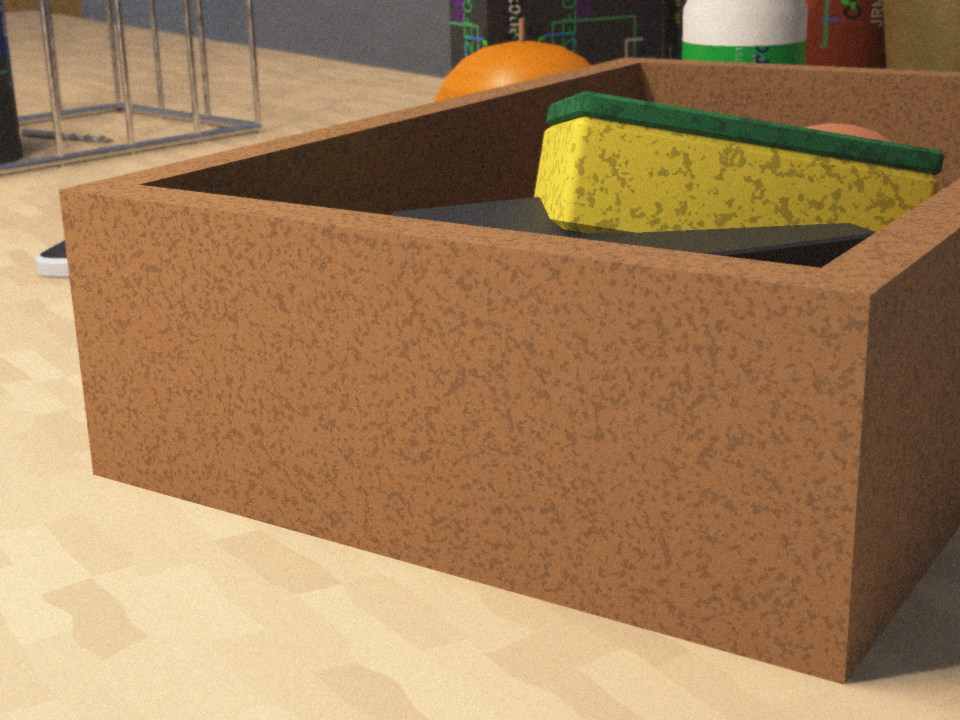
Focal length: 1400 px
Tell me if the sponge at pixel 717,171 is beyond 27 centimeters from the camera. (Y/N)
Y

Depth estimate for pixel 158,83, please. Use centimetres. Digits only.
94.4

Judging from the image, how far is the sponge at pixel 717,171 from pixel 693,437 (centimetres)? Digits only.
10.6

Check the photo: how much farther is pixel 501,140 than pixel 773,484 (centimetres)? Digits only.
22.5

